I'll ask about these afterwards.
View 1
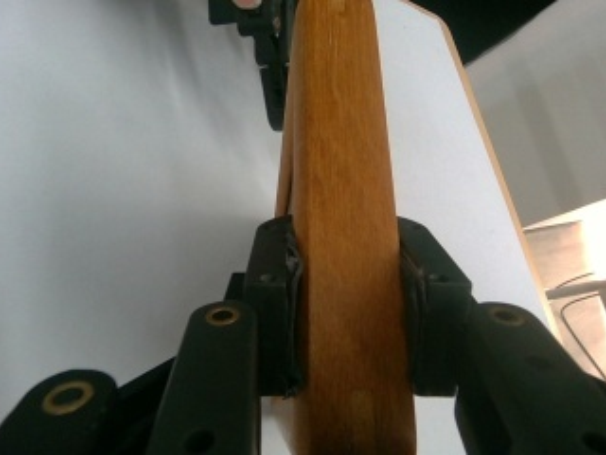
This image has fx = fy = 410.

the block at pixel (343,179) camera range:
0.092 m
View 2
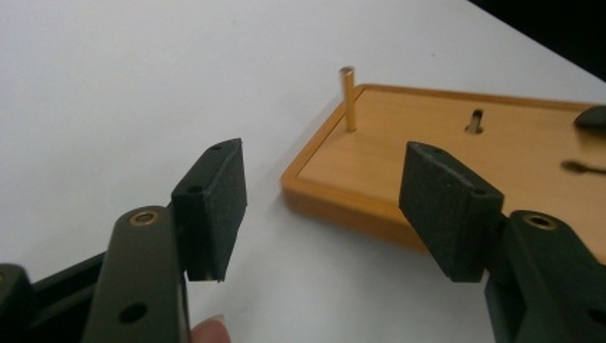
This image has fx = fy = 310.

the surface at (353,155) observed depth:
0.187 m
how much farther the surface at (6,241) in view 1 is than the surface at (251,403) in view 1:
0.128 m
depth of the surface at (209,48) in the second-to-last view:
0.284 m
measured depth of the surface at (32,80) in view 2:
0.181 m
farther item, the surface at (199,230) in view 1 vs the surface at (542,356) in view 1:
the surface at (199,230) in view 1
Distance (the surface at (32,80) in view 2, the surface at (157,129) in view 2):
0.078 m
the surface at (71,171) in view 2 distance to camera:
0.156 m
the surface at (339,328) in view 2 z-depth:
0.147 m
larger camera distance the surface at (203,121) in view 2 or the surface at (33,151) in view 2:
the surface at (203,121) in view 2
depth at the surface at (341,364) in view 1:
0.077 m
